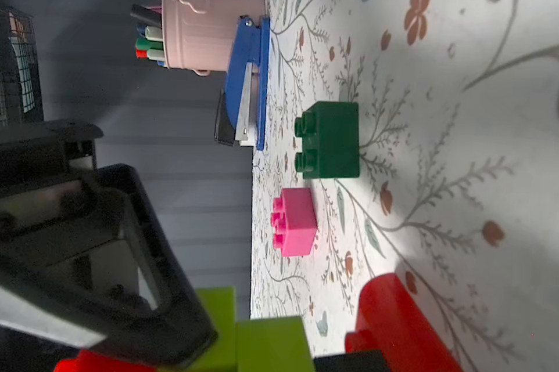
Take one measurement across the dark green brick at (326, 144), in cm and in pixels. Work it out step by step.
Actual size ≈ 3.1 cm
Edges: (325, 101), (327, 178)
Apparent size = √((327 − 325)² + (178 − 101)²) = 77 px
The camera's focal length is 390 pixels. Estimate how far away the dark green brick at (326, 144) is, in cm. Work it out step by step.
Distance from the camera = focal length × actual size / apparent size = 390 × 3.1 / 77 = 15.7 cm
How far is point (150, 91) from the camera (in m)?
0.61
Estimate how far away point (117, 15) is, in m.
0.58
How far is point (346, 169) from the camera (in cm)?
16.7
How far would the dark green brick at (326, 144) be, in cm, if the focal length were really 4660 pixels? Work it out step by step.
Distance from the camera = focal length × actual size / apparent size = 4660 × 3.1 / 77 = 187.6 cm
